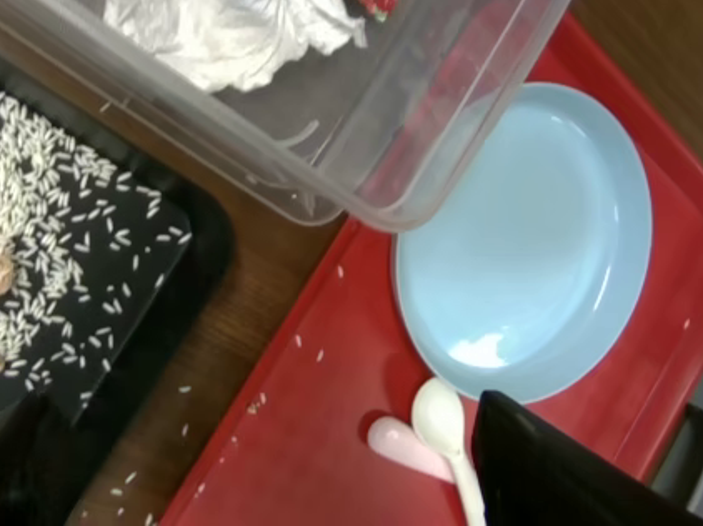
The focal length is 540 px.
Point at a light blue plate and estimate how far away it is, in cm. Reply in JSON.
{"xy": [522, 267], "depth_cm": 33.0}
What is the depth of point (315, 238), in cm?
28.7
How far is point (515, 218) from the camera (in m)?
0.324
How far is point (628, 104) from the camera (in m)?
0.333
